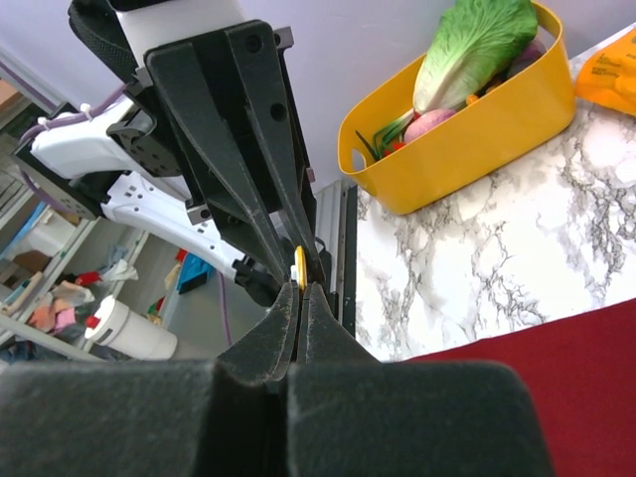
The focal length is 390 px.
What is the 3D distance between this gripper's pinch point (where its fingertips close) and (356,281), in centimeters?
44.0

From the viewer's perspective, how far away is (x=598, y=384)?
310 millimetres

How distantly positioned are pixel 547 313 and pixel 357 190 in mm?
426

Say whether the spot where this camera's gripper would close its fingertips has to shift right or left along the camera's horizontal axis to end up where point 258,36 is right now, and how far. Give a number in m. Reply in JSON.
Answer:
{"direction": "left", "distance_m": 0.022}

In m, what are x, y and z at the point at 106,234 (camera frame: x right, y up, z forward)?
(-1.405, 0.043, 2.545)

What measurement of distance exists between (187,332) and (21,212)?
1848mm

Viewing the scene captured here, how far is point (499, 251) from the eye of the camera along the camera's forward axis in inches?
17.68

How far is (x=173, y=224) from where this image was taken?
511mm

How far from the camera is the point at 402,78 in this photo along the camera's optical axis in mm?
624

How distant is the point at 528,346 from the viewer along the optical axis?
0.363 m

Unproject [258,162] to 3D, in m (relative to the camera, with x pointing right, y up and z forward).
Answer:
(-0.031, 0.039, 0.193)

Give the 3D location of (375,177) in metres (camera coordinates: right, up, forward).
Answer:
(0.073, 0.085, 0.524)

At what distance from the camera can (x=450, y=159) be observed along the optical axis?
1.632ft

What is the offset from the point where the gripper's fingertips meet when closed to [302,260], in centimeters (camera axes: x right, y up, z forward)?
(-0.2, 1.1, 1.6)

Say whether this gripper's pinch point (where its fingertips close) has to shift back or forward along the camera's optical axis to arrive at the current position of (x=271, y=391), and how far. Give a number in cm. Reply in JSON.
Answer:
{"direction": "back", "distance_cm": 10.1}

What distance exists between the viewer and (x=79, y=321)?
1859mm

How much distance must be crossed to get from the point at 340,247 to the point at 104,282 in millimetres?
1961

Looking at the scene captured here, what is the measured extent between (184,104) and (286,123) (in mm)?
47

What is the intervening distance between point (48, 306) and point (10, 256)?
37.3 cm

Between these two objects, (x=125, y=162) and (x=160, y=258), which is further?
(x=160, y=258)

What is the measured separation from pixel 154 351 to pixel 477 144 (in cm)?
70.3

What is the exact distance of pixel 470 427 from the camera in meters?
0.030

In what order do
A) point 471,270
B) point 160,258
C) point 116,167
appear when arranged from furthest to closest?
point 160,258 → point 471,270 → point 116,167

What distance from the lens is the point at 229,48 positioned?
0.176m

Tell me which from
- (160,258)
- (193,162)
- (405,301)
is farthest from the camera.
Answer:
(160,258)

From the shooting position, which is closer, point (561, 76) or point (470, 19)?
point (561, 76)

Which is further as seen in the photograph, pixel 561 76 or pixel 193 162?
pixel 561 76
